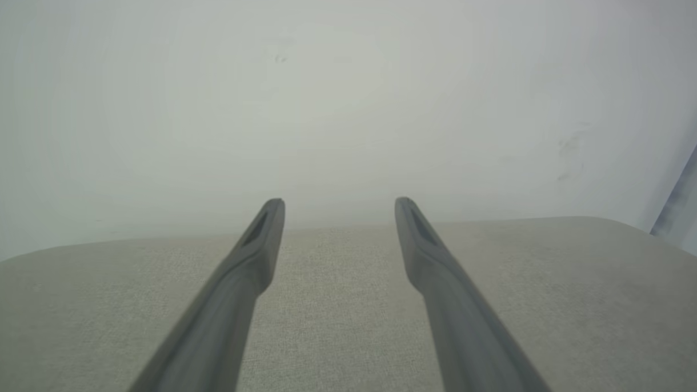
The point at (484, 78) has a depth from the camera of 59.0 cm.
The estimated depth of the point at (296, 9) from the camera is 47.6 cm.
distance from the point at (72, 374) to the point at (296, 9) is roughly 55.4 cm
